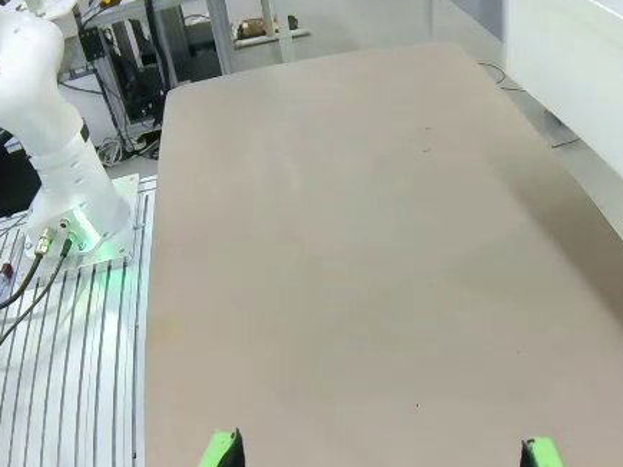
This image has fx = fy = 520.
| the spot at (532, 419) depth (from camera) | 44 cm |
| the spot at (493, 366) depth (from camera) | 49 cm |
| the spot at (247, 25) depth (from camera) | 334 cm |
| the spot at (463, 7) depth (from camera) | 360 cm |
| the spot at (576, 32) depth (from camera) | 42 cm |
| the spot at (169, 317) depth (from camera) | 59 cm |
